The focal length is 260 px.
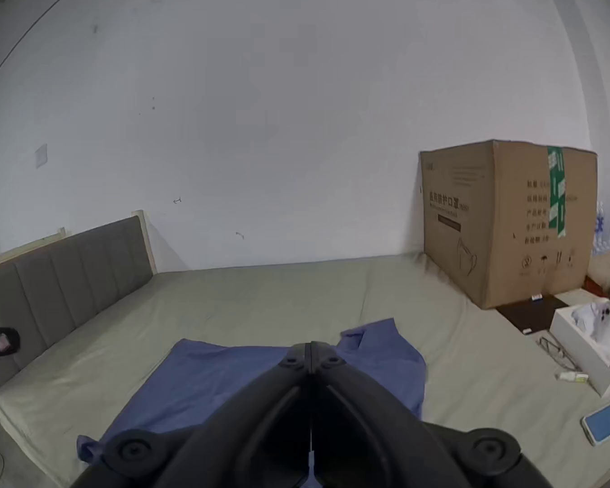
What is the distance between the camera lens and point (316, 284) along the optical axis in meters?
0.98

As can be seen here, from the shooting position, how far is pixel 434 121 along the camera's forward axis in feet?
3.40

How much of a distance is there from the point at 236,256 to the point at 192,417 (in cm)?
97.1

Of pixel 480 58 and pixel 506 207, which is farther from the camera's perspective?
pixel 480 58

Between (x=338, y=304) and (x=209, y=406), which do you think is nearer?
(x=209, y=406)

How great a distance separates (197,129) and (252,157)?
0.34 metres

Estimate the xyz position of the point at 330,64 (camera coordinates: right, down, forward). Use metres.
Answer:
(0.118, -0.844, 1.012)

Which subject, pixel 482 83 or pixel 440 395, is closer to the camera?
pixel 440 395

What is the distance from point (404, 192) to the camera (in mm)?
1152

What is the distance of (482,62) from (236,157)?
55.09 inches

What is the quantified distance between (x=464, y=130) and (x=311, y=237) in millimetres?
949

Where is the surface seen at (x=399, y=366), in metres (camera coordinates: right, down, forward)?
(0.202, 0.265, 0.491)

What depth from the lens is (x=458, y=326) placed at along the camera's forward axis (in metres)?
0.59

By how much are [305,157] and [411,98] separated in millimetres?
590

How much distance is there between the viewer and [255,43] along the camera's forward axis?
3.299ft

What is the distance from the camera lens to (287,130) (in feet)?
3.67

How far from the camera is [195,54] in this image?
40.77 inches

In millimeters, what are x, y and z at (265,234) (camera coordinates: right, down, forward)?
(-199, -46, 1264)

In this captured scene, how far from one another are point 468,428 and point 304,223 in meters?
1.05

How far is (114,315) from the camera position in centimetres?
85.2

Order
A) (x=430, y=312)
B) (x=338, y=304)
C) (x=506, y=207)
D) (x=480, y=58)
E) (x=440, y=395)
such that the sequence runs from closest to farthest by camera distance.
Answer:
(x=440, y=395) → (x=506, y=207) → (x=430, y=312) → (x=338, y=304) → (x=480, y=58)

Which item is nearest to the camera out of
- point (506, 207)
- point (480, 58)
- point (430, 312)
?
point (506, 207)

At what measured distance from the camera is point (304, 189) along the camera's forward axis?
1.19m
